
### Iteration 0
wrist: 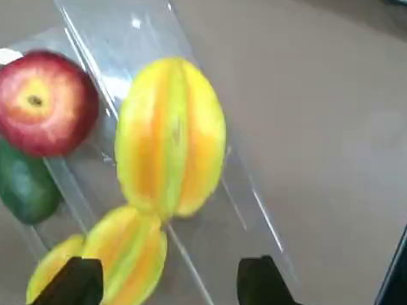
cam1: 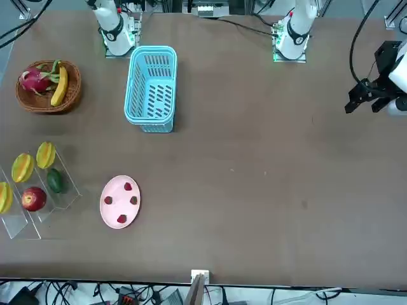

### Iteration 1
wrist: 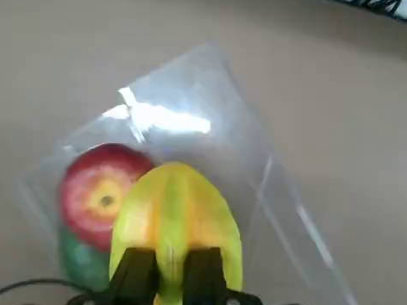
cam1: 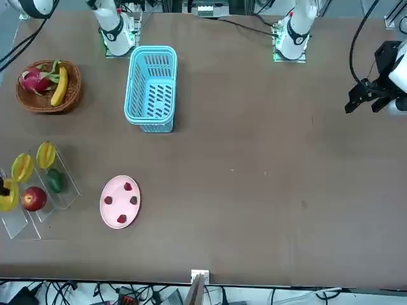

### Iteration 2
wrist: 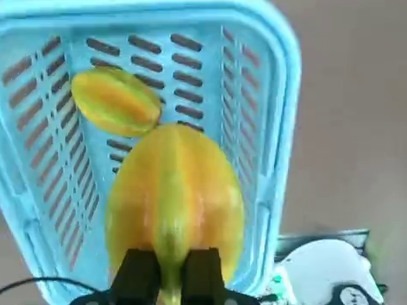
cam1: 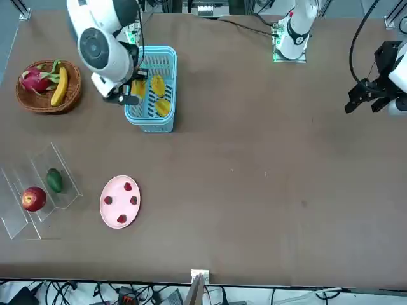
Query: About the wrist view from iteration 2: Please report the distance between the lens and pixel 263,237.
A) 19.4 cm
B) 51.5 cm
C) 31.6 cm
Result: C) 31.6 cm
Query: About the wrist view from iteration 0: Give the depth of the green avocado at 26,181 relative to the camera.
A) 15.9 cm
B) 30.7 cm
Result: B) 30.7 cm
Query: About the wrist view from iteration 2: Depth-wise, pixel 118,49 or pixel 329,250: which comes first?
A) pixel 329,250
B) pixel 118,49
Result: B) pixel 118,49
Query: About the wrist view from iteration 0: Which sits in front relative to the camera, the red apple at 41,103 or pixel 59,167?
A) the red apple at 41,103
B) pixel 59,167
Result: A) the red apple at 41,103
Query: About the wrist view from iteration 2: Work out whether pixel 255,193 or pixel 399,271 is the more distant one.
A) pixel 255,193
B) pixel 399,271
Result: B) pixel 399,271
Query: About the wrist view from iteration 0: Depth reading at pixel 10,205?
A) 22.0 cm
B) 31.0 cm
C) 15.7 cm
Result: B) 31.0 cm
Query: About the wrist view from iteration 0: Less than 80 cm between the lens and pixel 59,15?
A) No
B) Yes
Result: B) Yes
